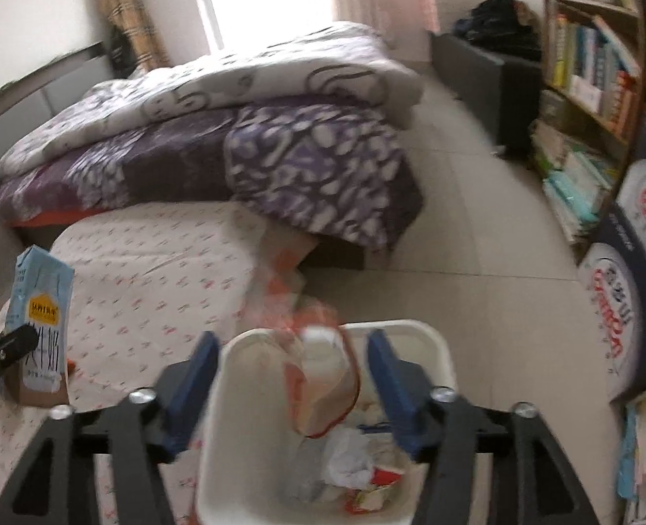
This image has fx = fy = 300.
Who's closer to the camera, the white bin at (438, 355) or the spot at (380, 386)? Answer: the spot at (380, 386)
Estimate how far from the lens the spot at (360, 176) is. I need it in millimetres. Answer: 441 millimetres
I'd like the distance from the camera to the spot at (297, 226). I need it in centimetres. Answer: 47.7 centimetres
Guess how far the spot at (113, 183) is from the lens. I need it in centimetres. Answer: 53.7 centimetres
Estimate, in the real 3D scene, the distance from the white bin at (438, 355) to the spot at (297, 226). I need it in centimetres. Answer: 30.1 centimetres
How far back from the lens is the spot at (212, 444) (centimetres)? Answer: 22.2 centimetres
